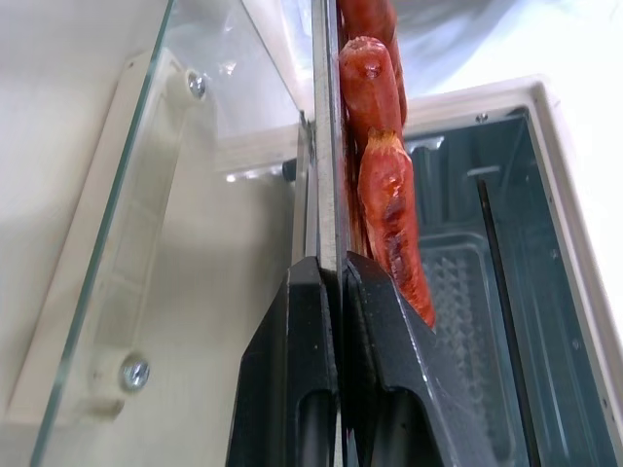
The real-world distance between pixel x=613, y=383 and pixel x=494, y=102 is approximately 16.5 centimetres.
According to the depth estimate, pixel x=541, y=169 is 22.0 centimetres from the camera.
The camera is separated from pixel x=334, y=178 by 9.6 centimetres.
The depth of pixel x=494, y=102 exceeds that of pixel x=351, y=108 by 12.1 centimetres.
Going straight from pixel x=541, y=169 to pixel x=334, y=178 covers 18.1 centimetres.
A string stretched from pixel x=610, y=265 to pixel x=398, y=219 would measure 14.1 centimetres.
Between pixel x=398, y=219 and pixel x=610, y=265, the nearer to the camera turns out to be pixel x=398, y=219.
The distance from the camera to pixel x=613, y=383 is 17.1 centimetres.
